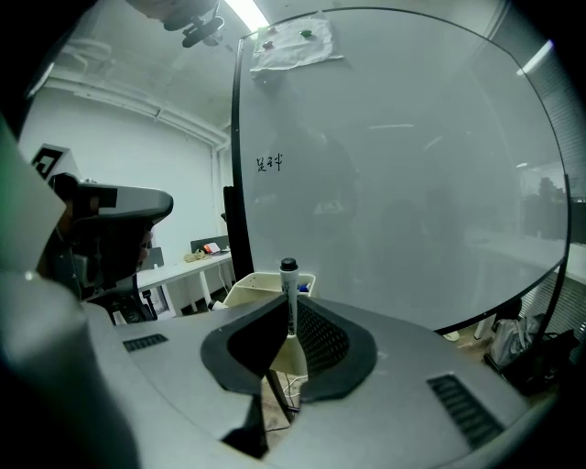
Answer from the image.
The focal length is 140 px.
the tray at (246, 291) camera depth:
0.2 meters
camera range to the spot at (182, 294):
1.6 meters
farthest of the spot at (327, 180) and the spot at (217, 147):
The spot at (217, 147)
